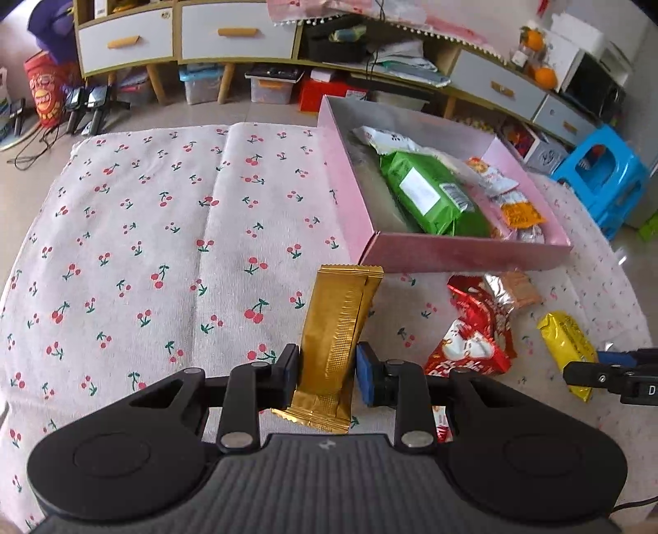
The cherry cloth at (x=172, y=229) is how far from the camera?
Approx. 21.4 centimetres.
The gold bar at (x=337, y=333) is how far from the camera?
Approx. 14.5 centimetres.
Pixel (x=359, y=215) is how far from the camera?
Approx. 20.5 centimetres.
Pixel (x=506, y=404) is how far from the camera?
Approx. 7.3 centimetres.
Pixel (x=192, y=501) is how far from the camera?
Approx. 3.9 centimetres.
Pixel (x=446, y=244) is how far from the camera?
Approx. 20.5 centimetres.
